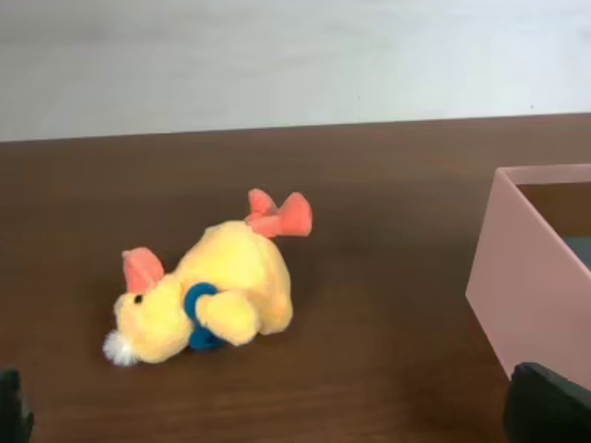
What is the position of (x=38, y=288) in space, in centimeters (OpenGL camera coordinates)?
(-19.6, -5.1, -37.4)

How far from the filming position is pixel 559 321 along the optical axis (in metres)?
0.253

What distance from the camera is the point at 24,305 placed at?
1.178ft

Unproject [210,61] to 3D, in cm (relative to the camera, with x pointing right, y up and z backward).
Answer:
(-10.0, 18.7, -57.9)

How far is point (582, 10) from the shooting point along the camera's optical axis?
58.9cm

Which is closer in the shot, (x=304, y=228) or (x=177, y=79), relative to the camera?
(x=304, y=228)

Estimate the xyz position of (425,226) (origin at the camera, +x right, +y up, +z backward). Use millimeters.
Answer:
(112, -5, -442)

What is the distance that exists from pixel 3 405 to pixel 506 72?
2.140 feet

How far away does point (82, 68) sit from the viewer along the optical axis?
56.9cm

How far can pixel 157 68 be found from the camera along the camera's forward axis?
1.893 ft

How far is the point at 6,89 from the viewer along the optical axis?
572 mm

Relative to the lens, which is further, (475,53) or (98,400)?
(475,53)

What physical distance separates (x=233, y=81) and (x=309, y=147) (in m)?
0.123

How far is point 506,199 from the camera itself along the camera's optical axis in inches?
11.87

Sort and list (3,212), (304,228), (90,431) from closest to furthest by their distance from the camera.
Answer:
1. (90,431)
2. (304,228)
3. (3,212)

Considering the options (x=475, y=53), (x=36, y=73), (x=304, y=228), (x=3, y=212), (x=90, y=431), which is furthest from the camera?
(x=475, y=53)

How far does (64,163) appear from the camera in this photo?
548mm

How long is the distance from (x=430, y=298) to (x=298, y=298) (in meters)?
0.094

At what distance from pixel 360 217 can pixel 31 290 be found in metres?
0.276

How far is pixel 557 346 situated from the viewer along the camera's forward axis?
0.255 m

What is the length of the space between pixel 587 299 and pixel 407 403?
11.4 centimetres

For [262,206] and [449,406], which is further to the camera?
[262,206]

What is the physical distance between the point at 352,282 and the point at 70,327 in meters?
0.204
